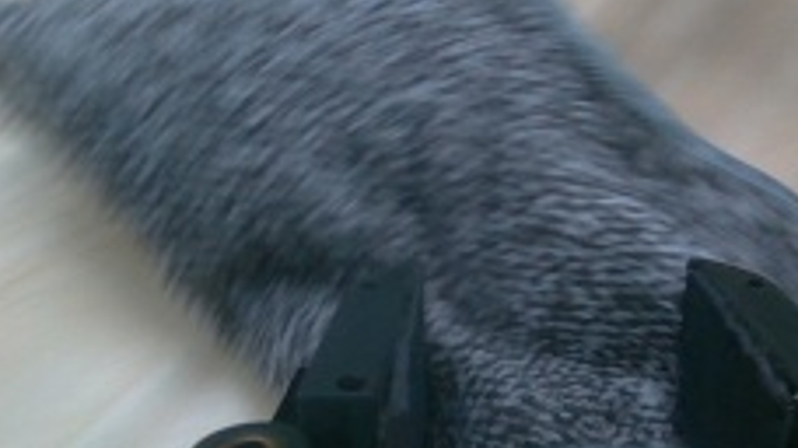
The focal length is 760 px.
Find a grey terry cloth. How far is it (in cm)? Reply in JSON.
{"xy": [327, 92], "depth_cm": 10.3}
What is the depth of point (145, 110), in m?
0.10
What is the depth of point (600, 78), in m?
0.12
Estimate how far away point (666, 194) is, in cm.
10.6
